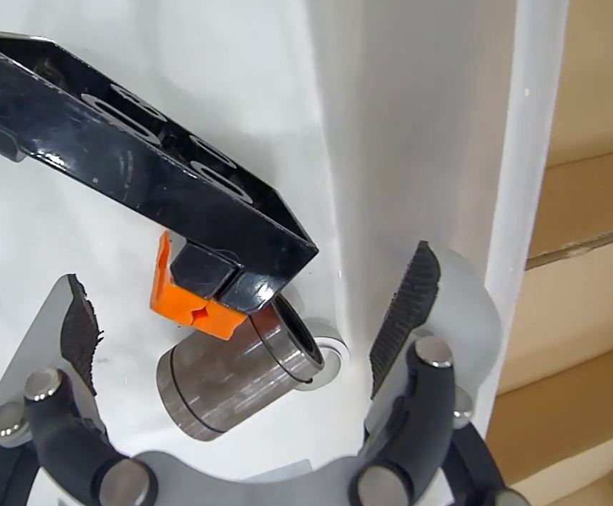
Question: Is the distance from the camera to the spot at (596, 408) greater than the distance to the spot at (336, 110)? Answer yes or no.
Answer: yes

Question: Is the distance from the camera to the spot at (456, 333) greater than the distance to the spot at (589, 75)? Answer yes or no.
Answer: no

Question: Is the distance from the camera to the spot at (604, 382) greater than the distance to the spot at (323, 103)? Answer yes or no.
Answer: yes

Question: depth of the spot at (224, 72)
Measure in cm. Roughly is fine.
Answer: 13 cm

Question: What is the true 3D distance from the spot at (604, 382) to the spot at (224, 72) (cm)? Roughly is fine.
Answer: 40 cm

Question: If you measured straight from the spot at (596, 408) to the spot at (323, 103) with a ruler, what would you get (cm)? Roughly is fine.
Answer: 35 cm

